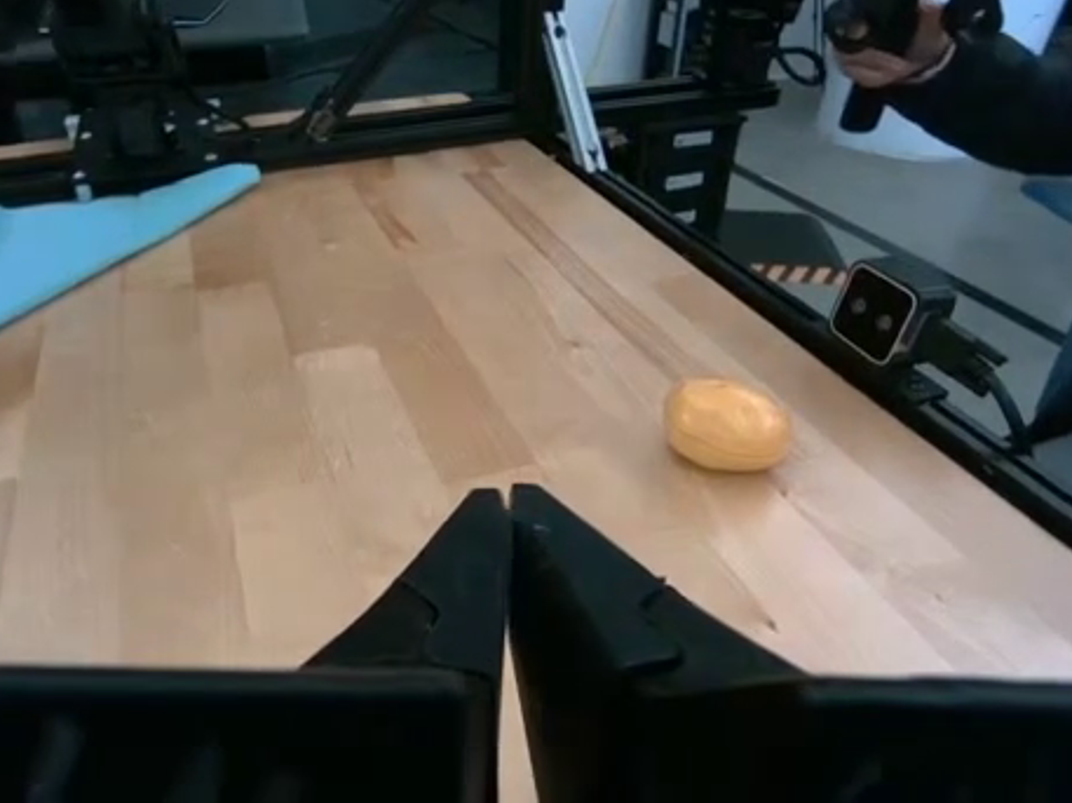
Estimate how far from the lens the tan potato-like toy is. In inches, please.
13
Find the true width of the tan potato-like toy. In inches, please.
2
